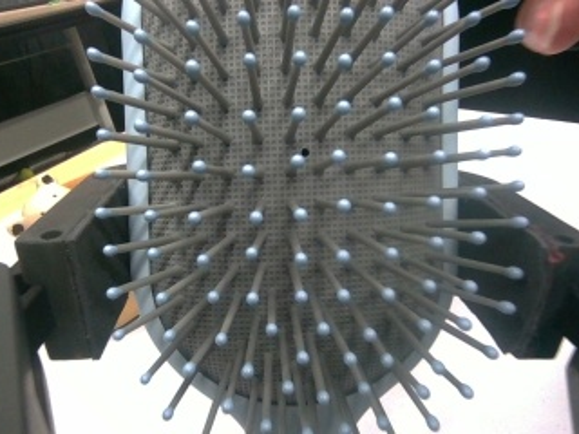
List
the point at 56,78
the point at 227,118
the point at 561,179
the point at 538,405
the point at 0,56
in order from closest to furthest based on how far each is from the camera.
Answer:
the point at 227,118 < the point at 538,405 < the point at 561,179 < the point at 0,56 < the point at 56,78

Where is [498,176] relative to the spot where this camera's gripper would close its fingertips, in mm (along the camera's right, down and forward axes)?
(186, -32, 250)

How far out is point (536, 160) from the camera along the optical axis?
0.374m

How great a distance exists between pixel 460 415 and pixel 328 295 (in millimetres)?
143

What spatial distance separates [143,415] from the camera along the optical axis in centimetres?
20.1

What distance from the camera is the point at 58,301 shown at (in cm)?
7.0

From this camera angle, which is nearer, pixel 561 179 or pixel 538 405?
pixel 538 405

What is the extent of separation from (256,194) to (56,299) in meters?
0.048

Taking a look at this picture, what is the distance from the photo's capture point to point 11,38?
3.101ft

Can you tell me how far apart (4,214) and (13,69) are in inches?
56.61

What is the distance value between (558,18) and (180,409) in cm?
22.4

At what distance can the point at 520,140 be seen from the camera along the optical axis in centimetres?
40.4

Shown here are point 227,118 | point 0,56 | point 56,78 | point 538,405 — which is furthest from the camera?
point 56,78

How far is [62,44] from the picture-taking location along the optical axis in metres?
1.557

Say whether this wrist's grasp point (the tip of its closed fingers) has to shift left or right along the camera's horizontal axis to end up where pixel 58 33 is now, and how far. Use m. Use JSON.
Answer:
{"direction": "left", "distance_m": 0.926}

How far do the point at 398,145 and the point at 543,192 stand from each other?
29.5 cm

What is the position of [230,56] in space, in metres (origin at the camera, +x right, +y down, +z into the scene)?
(-0.014, -0.039, 0.095)

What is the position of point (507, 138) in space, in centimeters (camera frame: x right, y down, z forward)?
(22.1, -8.0, 40.9)

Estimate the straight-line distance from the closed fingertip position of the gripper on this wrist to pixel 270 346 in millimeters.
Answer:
38

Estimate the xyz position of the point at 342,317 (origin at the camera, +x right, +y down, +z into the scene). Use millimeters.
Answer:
(13, 25, 98)

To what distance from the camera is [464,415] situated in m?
0.194

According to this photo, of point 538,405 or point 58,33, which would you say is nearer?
point 538,405

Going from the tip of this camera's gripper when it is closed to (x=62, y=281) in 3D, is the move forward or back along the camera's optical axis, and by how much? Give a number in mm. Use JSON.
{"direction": "back", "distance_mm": 38}

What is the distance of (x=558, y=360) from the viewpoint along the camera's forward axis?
0.700 feet

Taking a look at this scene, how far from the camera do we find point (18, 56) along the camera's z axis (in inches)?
57.40

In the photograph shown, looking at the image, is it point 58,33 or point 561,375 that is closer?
point 561,375

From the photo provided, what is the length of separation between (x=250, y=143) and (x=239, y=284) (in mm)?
35
